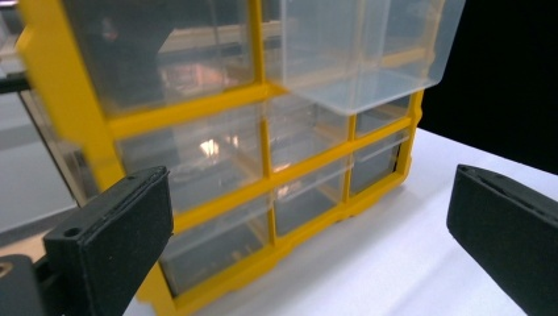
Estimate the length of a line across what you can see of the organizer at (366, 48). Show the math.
Real size ≈ 13.1 cm
Opposite edges: (282, 57), (448, 57)
Apparent size = 448 − 282 = 166 px
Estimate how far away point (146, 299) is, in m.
0.248
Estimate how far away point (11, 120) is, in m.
1.030
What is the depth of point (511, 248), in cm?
6.9
